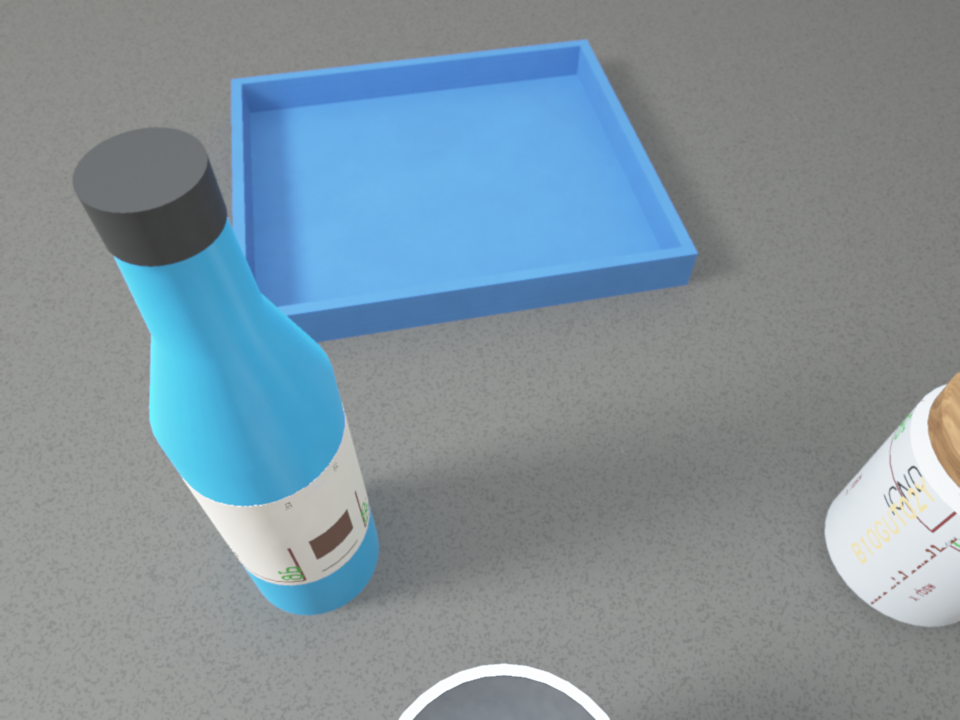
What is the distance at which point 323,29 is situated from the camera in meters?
0.629

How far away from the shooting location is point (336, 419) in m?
0.252

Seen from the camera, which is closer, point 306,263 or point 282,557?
point 282,557

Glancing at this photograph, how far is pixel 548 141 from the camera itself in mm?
537

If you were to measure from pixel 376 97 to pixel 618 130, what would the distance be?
0.187 metres

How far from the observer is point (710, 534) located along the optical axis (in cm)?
36.4

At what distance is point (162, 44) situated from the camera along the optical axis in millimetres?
615

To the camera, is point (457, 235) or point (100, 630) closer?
point (100, 630)

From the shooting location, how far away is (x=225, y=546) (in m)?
0.359

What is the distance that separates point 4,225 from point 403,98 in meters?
0.288

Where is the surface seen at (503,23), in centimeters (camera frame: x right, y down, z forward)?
(2.0, -28.7, 63.6)

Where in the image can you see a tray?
[446,190]

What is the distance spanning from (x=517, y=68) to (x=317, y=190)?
0.188m

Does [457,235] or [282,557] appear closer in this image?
[282,557]

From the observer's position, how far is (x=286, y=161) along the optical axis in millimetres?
523

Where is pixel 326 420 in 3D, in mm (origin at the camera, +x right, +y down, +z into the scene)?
(-50, 20, 242)

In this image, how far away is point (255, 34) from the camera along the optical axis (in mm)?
624

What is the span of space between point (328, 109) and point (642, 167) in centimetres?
24.0
